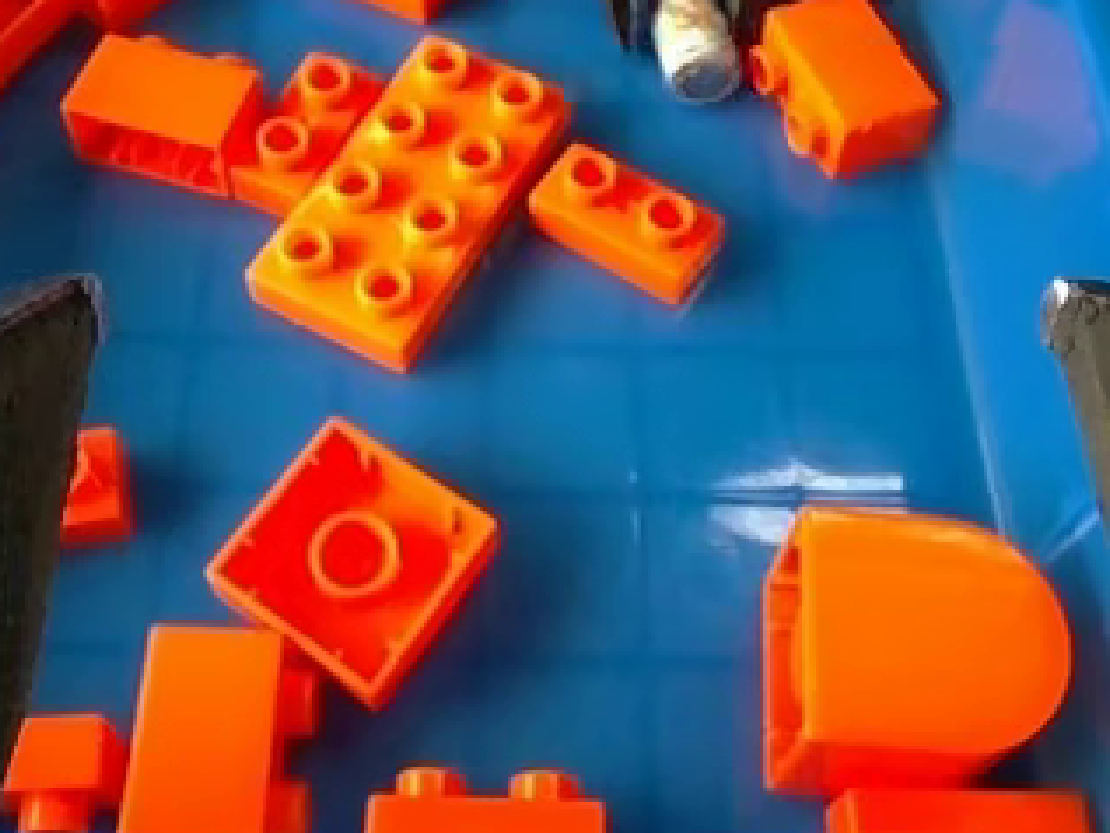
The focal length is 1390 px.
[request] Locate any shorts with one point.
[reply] no shorts in view
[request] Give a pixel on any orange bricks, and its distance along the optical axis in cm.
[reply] (x=407, y=197), 22.6 centimeters
